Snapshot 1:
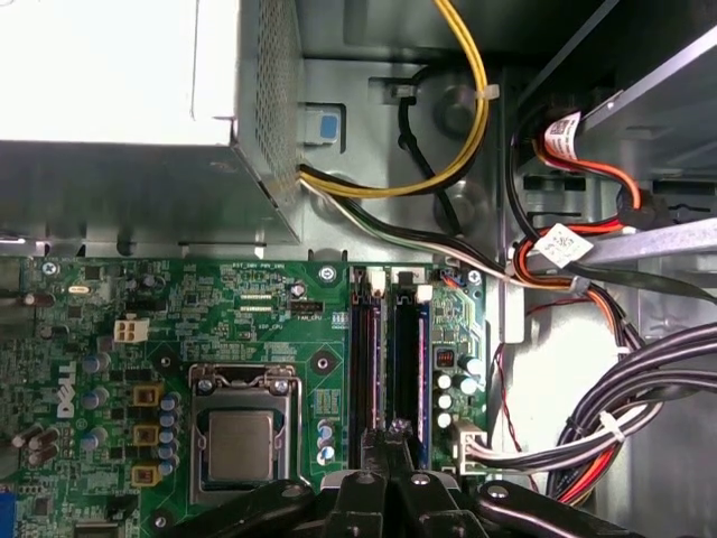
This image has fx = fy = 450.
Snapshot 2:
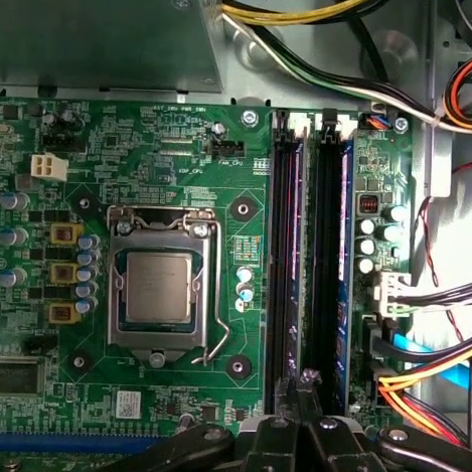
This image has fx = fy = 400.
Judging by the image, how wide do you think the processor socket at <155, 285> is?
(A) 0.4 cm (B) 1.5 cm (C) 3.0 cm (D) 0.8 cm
(C) 3.0 cm
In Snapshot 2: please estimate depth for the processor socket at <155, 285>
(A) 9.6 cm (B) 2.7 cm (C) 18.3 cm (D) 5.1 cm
(C) 18.3 cm
